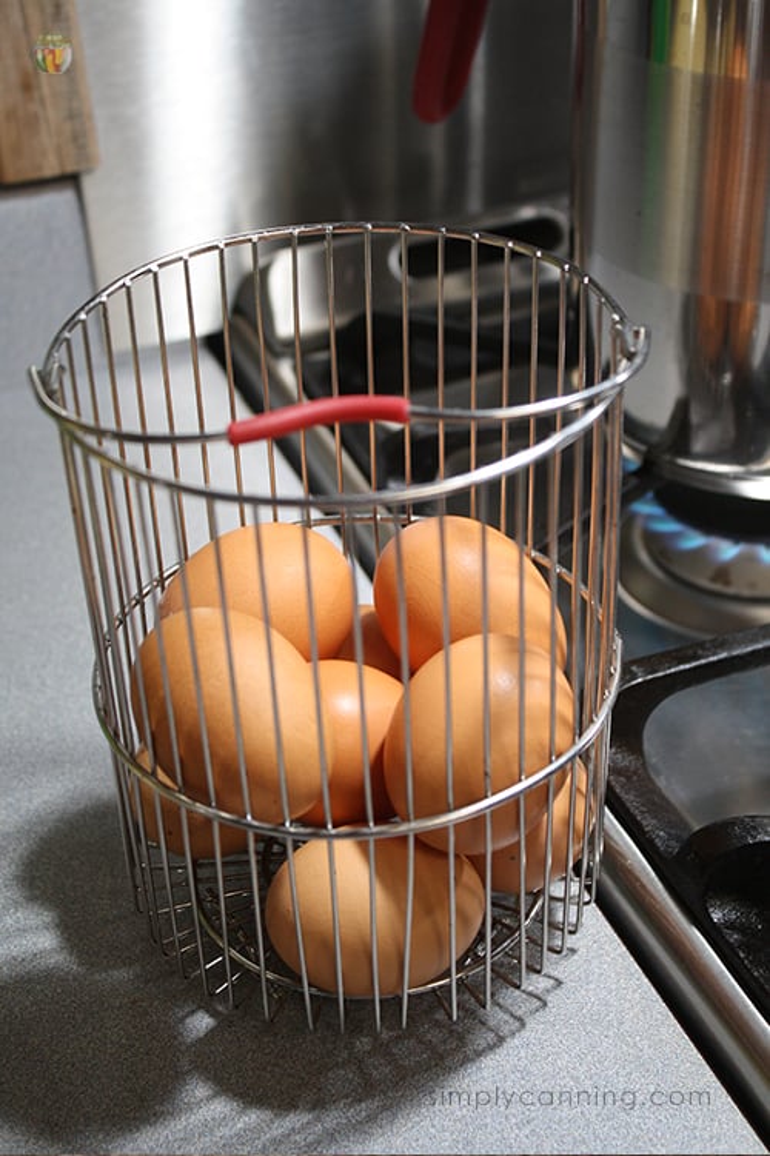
Which object lies further away from the lens, the wire basket at (351, 599) or the red basket handle at (319, 416)?
A. the red basket handle B. the wire basket
B.
Tell me the width of the wire basket at (351, 599) in the real world.
A. 21.5 cm B. 14.8 cm
B.
What's the actual width across the red basket handle at (319, 416)?
0.6 cm
Depth reading at the basket wire rod at (521, 725)?
A. 53.8 cm B. 97.6 cm
A.
